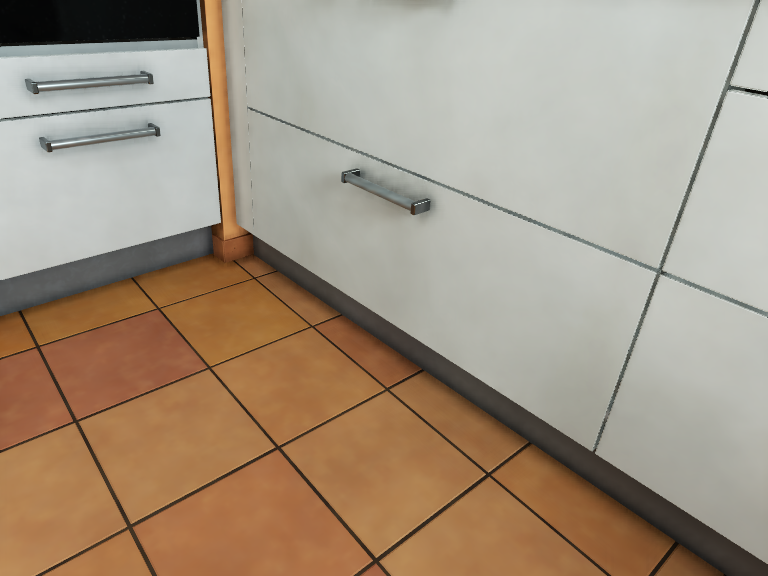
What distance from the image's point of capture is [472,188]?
3.335 feet

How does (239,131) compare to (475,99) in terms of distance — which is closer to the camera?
(475,99)

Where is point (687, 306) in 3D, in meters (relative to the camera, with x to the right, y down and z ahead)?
(0.432, 0.026, 0.801)

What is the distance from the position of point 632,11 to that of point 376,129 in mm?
537

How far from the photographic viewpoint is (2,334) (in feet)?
4.476

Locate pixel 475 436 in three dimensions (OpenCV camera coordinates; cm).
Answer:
(19.2, 31.2, 118.0)

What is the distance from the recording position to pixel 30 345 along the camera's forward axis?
1.336m

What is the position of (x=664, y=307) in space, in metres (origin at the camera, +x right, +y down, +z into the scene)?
(0.412, 0.029, 0.826)

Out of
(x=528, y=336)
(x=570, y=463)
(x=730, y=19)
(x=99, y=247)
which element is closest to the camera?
(x=730, y=19)

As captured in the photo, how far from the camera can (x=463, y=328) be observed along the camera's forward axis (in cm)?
114.4

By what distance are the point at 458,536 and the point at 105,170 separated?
1167 mm

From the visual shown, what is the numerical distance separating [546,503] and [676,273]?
0.501m

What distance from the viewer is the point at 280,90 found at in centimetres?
134.6

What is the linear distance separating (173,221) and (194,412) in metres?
0.625

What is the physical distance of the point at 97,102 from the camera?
1.315m

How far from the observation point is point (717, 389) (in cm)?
80.7

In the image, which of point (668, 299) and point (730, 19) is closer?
point (730, 19)

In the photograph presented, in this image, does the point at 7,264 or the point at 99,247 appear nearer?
the point at 7,264

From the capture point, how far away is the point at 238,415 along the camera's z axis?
1185 millimetres

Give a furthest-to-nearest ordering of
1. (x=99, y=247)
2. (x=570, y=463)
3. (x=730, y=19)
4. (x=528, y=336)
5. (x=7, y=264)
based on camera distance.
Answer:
1. (x=99, y=247)
2. (x=7, y=264)
3. (x=570, y=463)
4. (x=528, y=336)
5. (x=730, y=19)

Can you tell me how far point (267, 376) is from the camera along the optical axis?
4.261 ft

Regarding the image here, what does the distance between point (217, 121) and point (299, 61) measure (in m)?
0.392

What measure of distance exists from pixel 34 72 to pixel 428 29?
2.810 ft
